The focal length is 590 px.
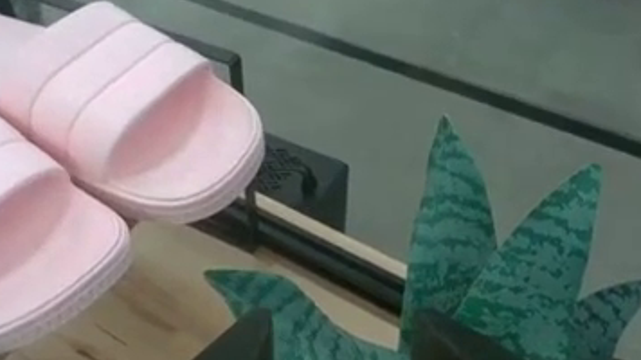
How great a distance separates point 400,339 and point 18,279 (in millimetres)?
161

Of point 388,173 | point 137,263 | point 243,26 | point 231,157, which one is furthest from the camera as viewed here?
point 243,26

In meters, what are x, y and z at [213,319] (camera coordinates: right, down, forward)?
(-0.079, 0.103, 0.423)

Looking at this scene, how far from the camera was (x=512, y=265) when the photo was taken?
0.199 metres

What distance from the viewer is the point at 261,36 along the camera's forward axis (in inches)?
86.84

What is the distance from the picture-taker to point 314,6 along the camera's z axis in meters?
2.349

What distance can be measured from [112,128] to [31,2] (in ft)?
0.605

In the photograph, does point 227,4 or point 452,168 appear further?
point 227,4

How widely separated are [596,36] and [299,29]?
106.5 cm

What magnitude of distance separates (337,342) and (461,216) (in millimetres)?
82

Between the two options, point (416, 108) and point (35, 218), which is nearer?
point (35, 218)

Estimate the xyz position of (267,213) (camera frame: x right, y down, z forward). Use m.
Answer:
(-0.044, 0.028, 0.477)

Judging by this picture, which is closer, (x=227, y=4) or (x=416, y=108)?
(x=416, y=108)

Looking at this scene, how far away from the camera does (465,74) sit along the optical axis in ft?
6.664

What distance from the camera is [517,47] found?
2142 millimetres

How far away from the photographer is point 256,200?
0.493 m

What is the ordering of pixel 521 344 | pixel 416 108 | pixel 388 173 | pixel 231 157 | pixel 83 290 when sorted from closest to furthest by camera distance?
pixel 521 344 → pixel 83 290 → pixel 231 157 → pixel 388 173 → pixel 416 108

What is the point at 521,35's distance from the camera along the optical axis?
2198 mm

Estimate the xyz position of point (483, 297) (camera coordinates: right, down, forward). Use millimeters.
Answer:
(57, 41, 204)

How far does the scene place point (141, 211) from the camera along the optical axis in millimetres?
268

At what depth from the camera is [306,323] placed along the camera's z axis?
18.6cm

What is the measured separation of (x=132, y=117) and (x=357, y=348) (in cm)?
15.0

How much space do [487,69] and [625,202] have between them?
0.668 m
